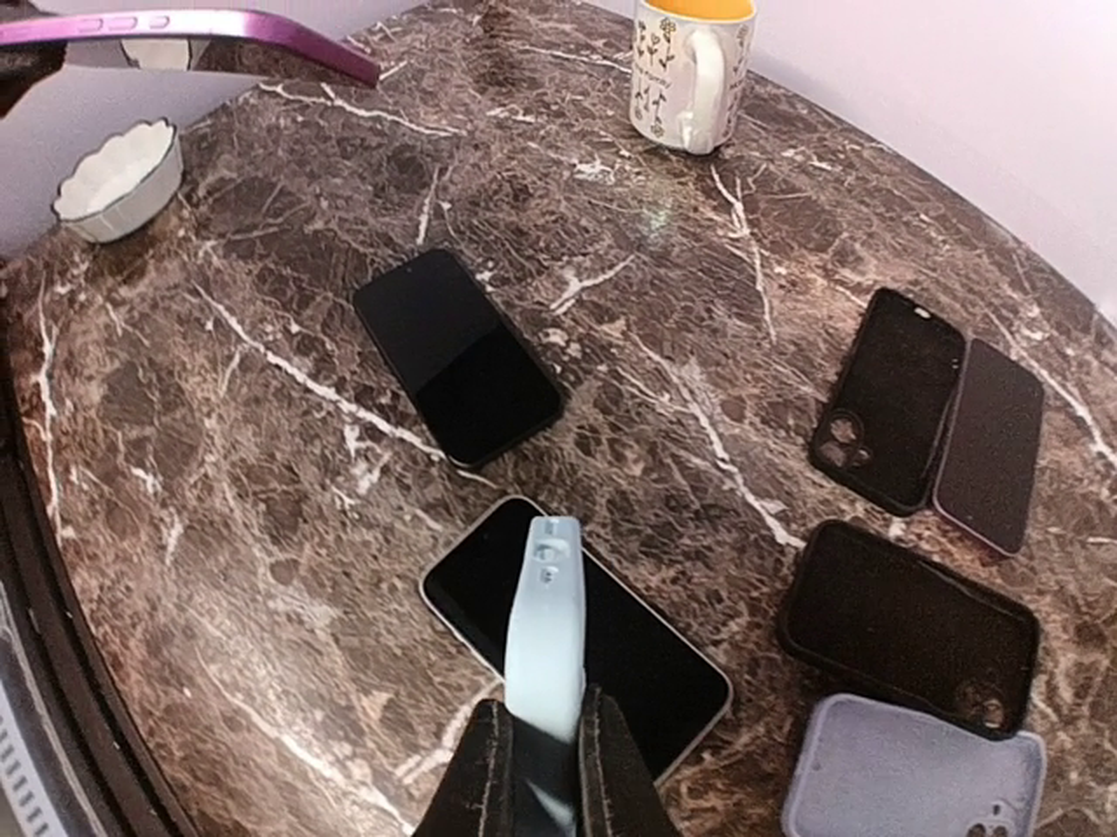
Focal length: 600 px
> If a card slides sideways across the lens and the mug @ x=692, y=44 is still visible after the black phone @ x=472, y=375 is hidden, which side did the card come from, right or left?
left
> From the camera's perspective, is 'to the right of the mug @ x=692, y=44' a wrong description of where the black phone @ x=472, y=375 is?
yes
